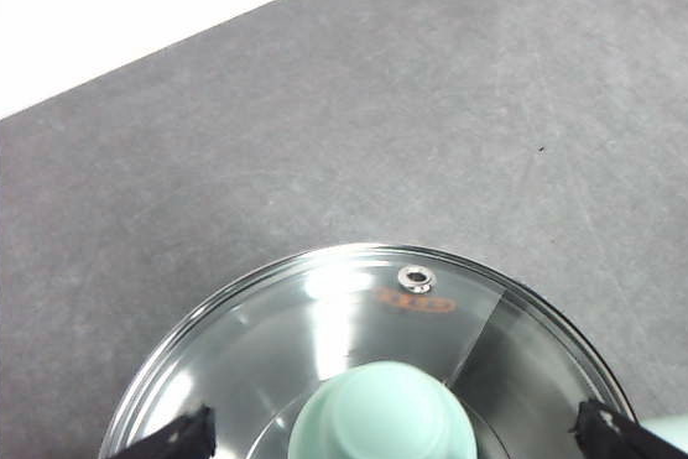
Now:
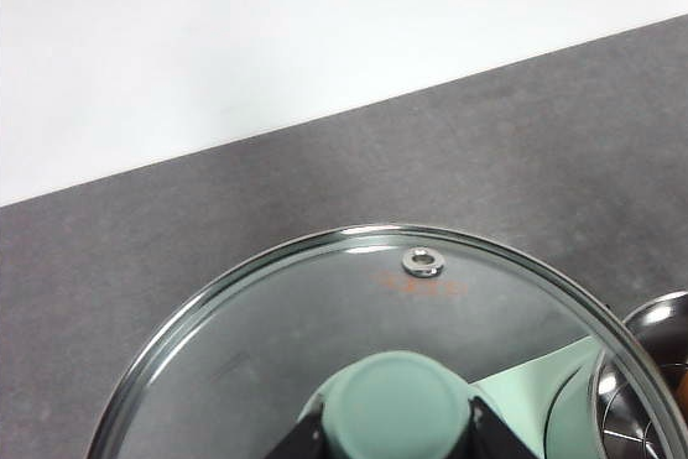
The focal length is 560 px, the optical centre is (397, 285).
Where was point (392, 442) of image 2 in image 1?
moved
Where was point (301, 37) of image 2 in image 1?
out of view
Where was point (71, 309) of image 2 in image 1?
out of view
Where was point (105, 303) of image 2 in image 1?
out of view
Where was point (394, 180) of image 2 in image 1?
[8, 219]
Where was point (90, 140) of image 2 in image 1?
out of view
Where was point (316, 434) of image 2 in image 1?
on the gripper
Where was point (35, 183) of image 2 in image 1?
out of view
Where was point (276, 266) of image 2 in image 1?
moved
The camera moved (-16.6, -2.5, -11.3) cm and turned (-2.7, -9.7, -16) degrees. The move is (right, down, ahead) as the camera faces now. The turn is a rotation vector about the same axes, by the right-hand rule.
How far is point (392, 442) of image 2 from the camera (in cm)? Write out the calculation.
Same point in image 1: it moved, so can't triangulate
Depth ≈ 10.5 cm
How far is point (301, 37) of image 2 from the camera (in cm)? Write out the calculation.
Same point in image 1: out of view, so can't triangulate
Depth ≈ 46.9 cm
